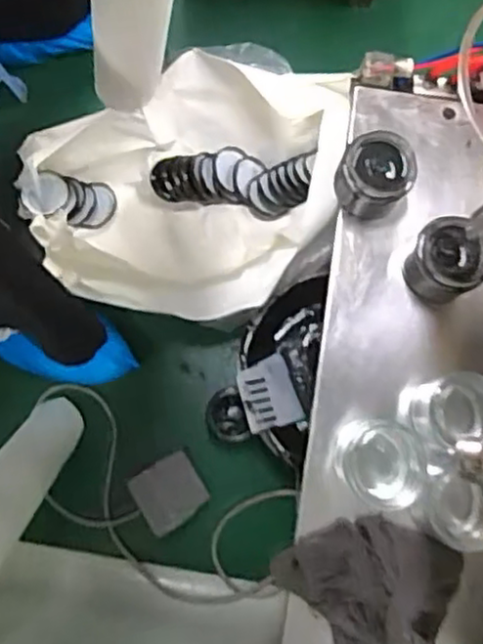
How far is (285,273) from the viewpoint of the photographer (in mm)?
859

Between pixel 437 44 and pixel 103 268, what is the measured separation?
0.637 metres

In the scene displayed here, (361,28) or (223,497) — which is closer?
(223,497)

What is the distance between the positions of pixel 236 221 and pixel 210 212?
37 mm

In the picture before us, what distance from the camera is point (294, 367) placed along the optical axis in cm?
93.2

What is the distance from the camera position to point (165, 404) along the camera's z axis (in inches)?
36.88

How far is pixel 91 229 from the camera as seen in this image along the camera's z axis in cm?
94.0

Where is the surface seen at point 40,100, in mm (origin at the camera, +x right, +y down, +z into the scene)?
(-295, -326, 989)

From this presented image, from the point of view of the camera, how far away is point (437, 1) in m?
1.039

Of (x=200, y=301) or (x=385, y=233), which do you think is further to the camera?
(x=200, y=301)

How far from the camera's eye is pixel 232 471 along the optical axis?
3.078ft

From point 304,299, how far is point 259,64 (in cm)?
32.4

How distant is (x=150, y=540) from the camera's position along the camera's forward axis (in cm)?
90.9

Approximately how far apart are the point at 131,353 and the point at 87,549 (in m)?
0.247

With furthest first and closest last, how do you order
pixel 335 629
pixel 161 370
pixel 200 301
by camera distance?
pixel 161 370, pixel 200 301, pixel 335 629

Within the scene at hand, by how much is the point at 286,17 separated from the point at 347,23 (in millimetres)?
98

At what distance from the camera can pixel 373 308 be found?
648 millimetres

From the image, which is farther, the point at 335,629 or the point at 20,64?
the point at 20,64

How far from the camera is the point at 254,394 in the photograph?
2.836ft

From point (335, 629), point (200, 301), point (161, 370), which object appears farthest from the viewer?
point (161, 370)

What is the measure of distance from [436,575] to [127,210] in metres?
0.620

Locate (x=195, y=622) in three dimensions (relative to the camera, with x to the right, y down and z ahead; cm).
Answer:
(-5.6, 35.7, 89.7)

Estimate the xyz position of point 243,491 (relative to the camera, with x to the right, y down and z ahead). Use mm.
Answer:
(3, 214, 933)
